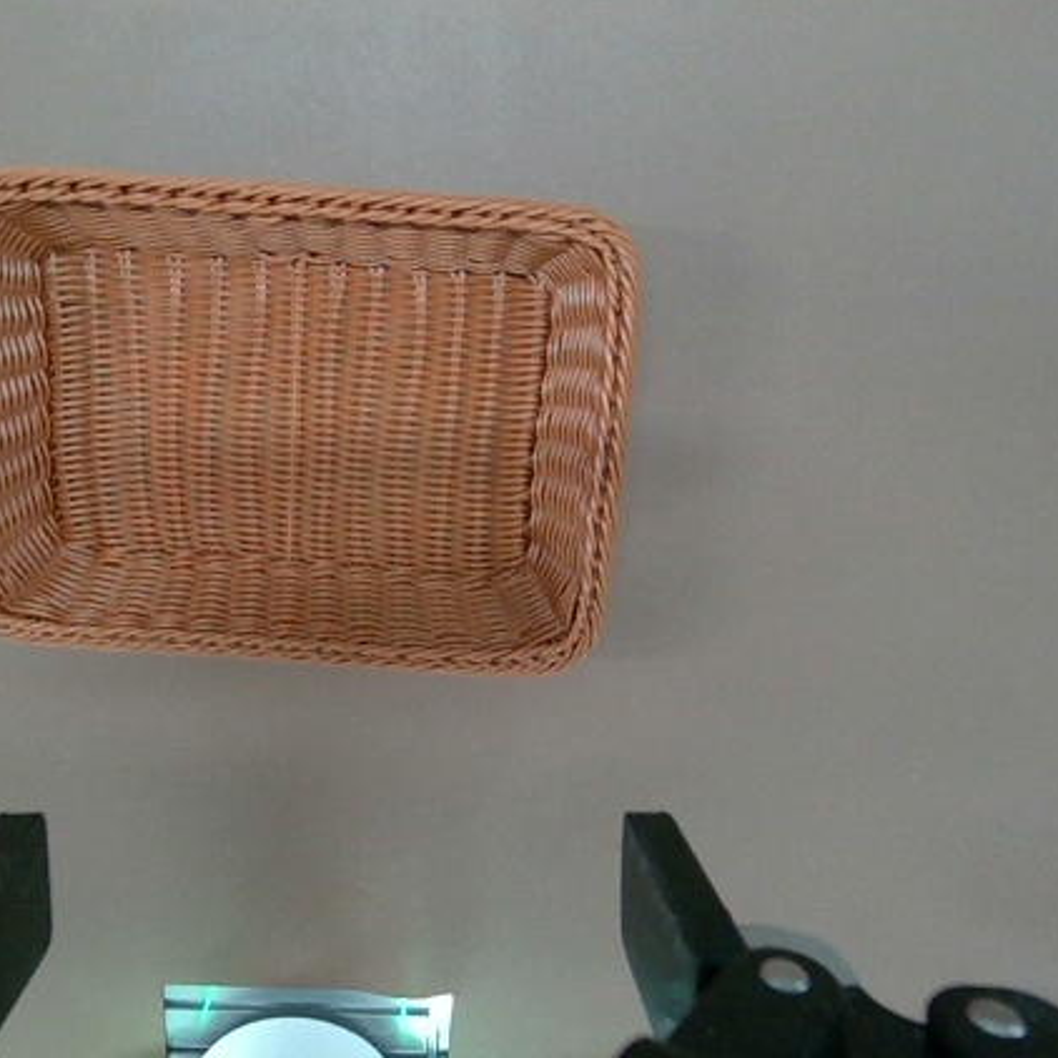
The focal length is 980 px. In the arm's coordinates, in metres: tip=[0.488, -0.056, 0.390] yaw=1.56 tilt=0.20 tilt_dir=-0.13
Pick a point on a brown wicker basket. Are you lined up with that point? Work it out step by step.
Brown wicker basket: pixel (259, 419)
Spot straight below the gripper: (395, 380)
Error right in the image ≈ -0.077 m
Error up in the image ≈ -0.021 m
Image right, in the arm's axes = (cos(yaw), sin(yaw)) = (cos(1.56), sin(1.56)) = (0.011, 1.000)
Image up, in the arm's axes = (-sin(yaw), cos(yaw)) = (-1.000, 0.011)
Move = error right × image right + error up × image up = -0.077 × (0.011, 1.000) + (-0.021) × (-1.000, 0.011) = (0.020, -0.077) m
Target = tip + move = (0.488, -0.056) + (0.020, -0.077) = (0.508, -0.133) m
Distance to move = √(0.020² + (-0.077)²) = 0.080 m
Lined up (within 0.02 m)? 0.080 ≥ 0.02, so no
